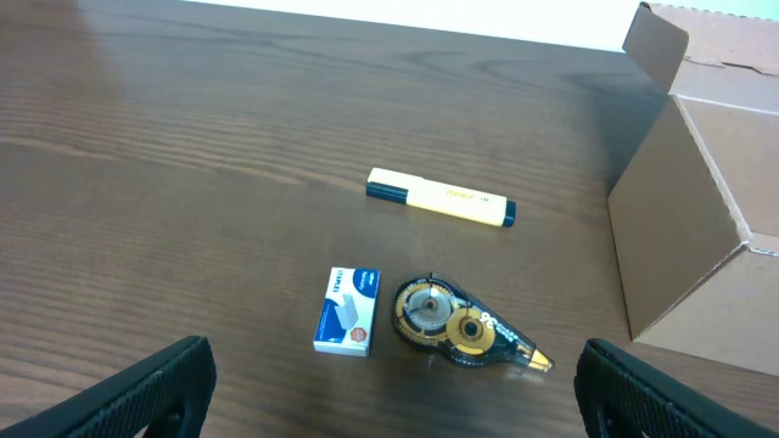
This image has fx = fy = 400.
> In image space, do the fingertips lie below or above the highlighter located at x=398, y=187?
below
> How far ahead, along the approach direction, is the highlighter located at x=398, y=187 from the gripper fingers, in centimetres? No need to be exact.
about 22 cm
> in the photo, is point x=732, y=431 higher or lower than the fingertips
lower
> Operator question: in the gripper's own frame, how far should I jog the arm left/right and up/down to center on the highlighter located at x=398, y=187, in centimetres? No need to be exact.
right by 1 cm, down by 4 cm
